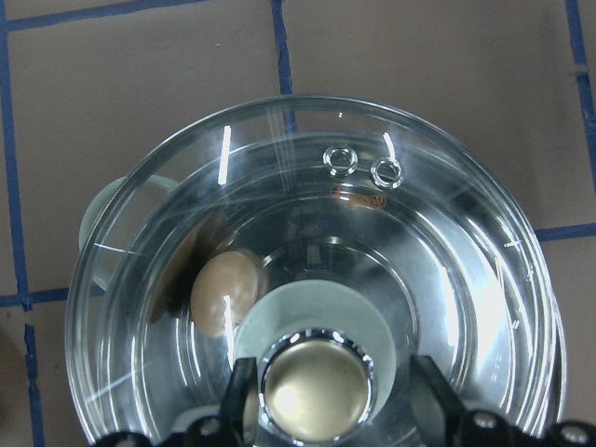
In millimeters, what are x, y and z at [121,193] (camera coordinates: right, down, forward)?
(-84, -14, 204)

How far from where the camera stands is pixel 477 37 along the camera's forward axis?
1.173ft

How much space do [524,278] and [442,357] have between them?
0.06 m

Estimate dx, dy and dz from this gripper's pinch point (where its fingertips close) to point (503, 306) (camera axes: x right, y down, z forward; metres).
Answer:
(0.091, -0.016, 0.058)

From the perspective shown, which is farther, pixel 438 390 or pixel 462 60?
pixel 462 60

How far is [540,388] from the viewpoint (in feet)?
0.69

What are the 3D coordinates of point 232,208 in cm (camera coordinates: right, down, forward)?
(-3.7, -0.8, 23.5)

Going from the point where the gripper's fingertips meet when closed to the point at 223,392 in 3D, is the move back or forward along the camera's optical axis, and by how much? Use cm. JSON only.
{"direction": "forward", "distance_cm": 8.2}

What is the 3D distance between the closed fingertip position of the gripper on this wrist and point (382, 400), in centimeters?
2.4

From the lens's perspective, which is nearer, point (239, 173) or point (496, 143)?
point (239, 173)

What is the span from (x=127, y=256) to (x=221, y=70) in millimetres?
211

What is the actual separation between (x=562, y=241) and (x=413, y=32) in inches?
8.27

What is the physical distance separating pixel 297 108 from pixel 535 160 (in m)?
0.24

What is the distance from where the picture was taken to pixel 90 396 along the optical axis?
207mm

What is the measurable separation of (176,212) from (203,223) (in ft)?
0.06

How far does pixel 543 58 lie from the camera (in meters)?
0.35

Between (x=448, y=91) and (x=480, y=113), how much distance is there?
0.03 metres

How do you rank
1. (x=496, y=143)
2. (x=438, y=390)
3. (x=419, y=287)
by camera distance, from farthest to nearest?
(x=496, y=143) → (x=419, y=287) → (x=438, y=390)

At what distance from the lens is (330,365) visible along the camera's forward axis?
0.14 meters

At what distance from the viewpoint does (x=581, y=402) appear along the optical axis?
0.34 m

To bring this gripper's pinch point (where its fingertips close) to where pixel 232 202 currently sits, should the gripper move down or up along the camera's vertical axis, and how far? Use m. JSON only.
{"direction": "up", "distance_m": 0.069}

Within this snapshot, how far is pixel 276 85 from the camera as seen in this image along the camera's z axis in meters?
0.36

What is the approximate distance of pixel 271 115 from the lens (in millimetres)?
212

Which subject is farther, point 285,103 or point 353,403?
point 285,103

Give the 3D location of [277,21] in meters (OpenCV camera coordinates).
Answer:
(-0.019, -0.171, 0.367)

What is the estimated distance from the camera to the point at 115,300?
0.711 feet

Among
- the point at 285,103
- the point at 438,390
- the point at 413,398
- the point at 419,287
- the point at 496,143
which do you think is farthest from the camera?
the point at 496,143
